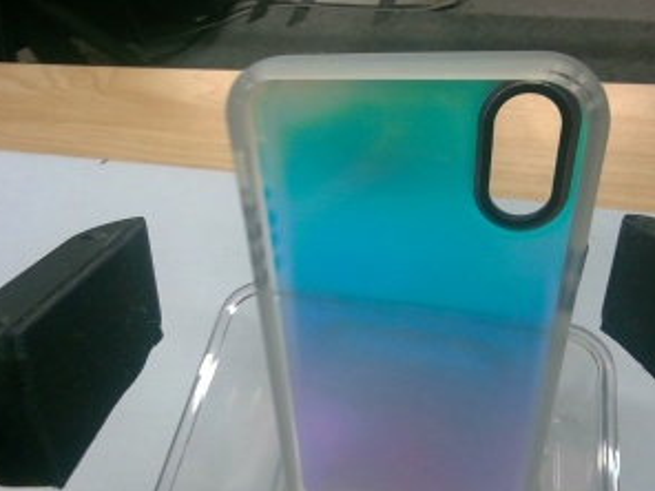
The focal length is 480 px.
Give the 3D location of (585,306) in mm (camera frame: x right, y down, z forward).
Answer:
(106, 25, 193)

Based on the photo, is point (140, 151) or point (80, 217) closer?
point (80, 217)

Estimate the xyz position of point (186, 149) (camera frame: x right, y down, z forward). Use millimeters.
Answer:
(-90, -62, 312)

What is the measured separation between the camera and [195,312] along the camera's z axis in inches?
8.73

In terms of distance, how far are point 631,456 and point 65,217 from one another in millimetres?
286

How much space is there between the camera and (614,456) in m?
0.158

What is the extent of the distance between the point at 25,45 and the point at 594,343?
1590 mm

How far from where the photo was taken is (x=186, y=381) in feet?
0.674

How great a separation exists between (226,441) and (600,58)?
50.18 inches

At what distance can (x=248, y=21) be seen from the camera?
1483mm

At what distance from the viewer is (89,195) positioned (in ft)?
0.906

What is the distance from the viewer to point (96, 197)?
0.274m

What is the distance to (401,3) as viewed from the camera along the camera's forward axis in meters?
1.371

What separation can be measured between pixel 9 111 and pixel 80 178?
0.143 m

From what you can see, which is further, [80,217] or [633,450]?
[80,217]

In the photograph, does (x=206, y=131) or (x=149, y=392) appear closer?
(x=149, y=392)

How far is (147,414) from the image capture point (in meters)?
0.202

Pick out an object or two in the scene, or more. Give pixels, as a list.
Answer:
- iridescent phone case (410, 290)
